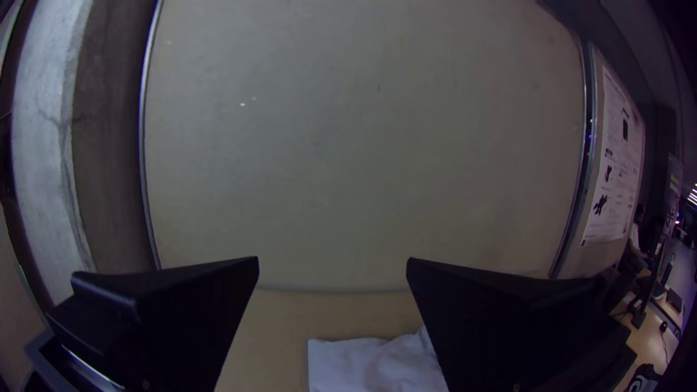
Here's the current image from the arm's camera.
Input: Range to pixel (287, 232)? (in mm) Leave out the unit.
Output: 609
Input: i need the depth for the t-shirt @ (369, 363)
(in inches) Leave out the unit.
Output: 16.0
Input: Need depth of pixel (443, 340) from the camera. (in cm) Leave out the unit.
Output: 7.0
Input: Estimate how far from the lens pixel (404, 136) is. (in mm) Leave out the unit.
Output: 564
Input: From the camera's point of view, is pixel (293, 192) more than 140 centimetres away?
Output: no
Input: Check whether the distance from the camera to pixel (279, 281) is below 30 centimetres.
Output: no
